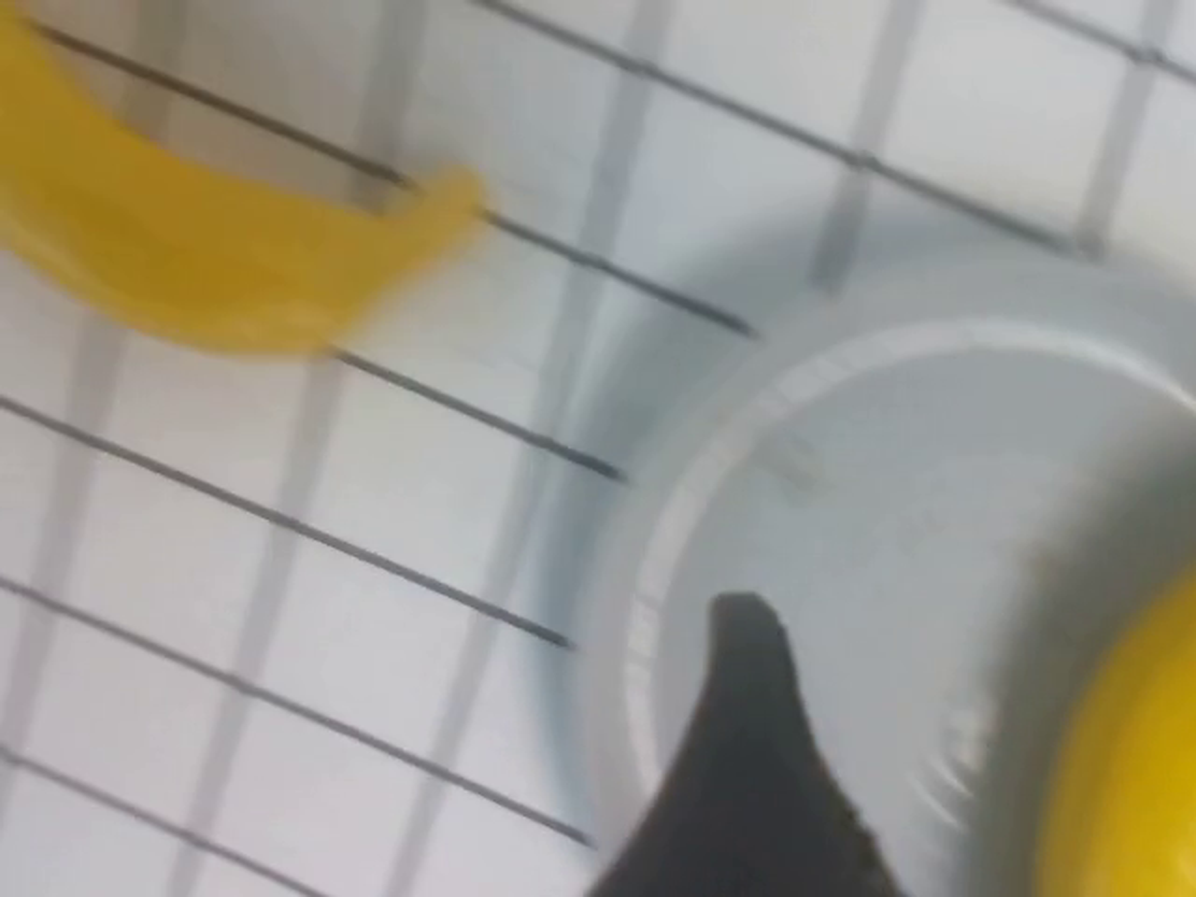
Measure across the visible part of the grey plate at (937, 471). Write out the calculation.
True size ≈ 11.7 cm
Edge pixels: (609, 524), (1140, 598)
Size in pixels = √((1140 - 609)² + (598 - 524)²) = 536 px
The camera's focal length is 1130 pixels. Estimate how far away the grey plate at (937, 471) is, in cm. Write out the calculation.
Distance from the camera = focal length · true size / size in pixels = 1130 · 11.7 / 536 = 24.7 cm
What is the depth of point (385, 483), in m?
0.269
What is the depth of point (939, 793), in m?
0.258
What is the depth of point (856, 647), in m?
0.257
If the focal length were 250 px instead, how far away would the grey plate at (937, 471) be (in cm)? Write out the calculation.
Distance from the camera = focal length · true size / size in pixels = 250 · 11.7 / 536 = 5.5 cm
